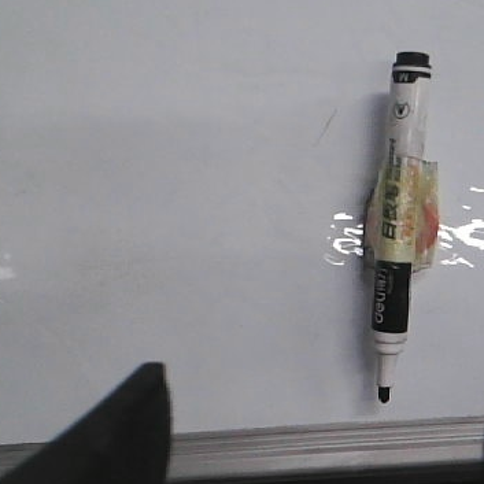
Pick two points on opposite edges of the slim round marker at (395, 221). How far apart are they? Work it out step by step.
Physical size ≈ 13.5 cm
Opposite edges: (381, 400), (410, 52)
Size in pixels = √((410 − 381)² + (400 − 52)²) = 349 px
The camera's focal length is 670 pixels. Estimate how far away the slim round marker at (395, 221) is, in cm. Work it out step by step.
Distance from the camera = focal length × physical size / size in pixels = 670 × 13.5 / 349 = 25.9 cm
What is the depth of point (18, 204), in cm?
27.5
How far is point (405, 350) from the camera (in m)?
0.286
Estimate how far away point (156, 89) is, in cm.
27.6
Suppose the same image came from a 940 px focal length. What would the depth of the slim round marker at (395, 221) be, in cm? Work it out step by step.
Distance from the camera = focal length × physical size / size in pixels = 940 × 13.5 / 349 = 36.4 cm
